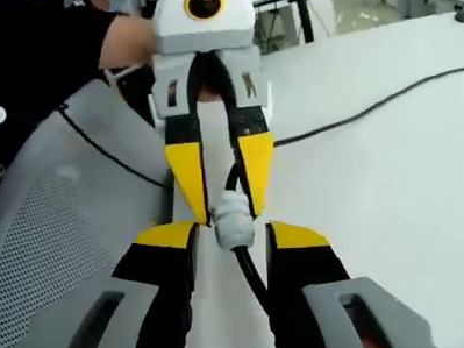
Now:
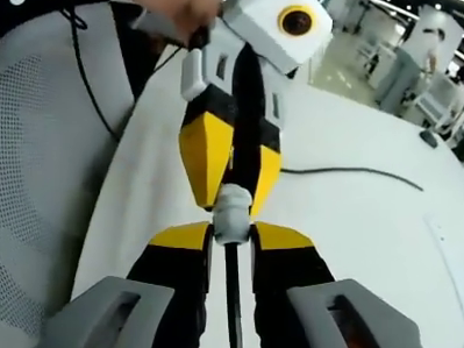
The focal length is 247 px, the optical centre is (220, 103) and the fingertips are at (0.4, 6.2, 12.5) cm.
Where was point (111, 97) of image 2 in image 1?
[146, 156]
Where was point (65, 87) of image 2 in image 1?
[96, 170]
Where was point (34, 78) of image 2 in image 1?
[61, 176]
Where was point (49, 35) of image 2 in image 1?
[56, 135]
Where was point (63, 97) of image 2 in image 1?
[96, 178]
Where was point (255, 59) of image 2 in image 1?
[213, 56]
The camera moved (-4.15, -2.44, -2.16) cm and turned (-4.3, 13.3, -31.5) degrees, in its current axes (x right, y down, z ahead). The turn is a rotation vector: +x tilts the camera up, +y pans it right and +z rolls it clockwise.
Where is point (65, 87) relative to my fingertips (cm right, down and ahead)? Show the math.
Same point in image 1: (96, 170)
Lens distortion: significant, but it mostly cancels in the depth
With the camera's turn undone = (96, 170) rotated by (4.3, -13.3, 31.5) degrees = (1, 58)
Shift in x = 1 - 65 = -64 px
Pixels from centre = 1 - 220 = -219 px
Depth = (focal length * move right - pixels from centre * move ahead) / shift = (247 * (-4.15) - (-219) * (-2.16)) / (-64) = (-1025.05 - 473.04) / (-64) = -1498.09 / (-64) = 23.4 cm
Right of the camera: about -17.1 cm
Down from the camera: about -1.7 cm
Offset = (right, down, depth) - fingertips = (-17.1, -1.7, 23.4) - (0.4, 6.2, 12.5) = (-17.5, -7.9, 10.9) cm
Between the fingers? no
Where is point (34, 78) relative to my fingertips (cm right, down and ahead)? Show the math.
Same point in image 1: (61, 176)
Lens distortion: significant, but it mostly cancels in the depth
With the camera's turn undone = (61, 176) rotated by (4.3, -13.3, 31.5) degrees = (-47, 40)
Shift in x = -47 - 34 = -81 px
Pixels from centre = -47 - 220 = -267 px
Depth = (focal length * move right - pixels from centre * move ahead) / shift = (247 * (-4.15) - (-267) * (-2.16)) / (-81) = (-1025.05 - 576.72) / (-81) = -1601.77 / (-81) = 19.8 cm
Right of the camera: about -19.0 cm
Down from the camera: about -2.5 cm
Offset = (right, down, depth) - fingertips = (-19.0, -2.5, 19.8) - (0.4, 6.2, 12.5) = (-19.4, -8.7, 7.3) cm
Between the fingers? no
